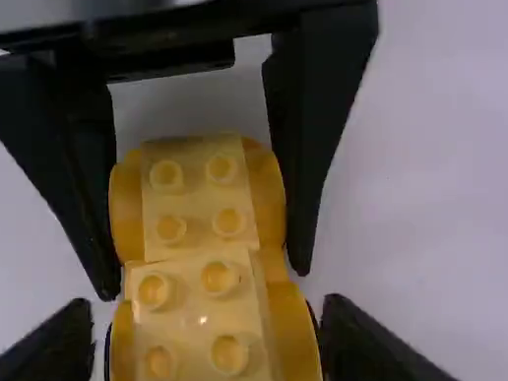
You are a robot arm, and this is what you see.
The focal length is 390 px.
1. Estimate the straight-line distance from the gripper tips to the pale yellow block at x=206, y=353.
approx. 0.3 in
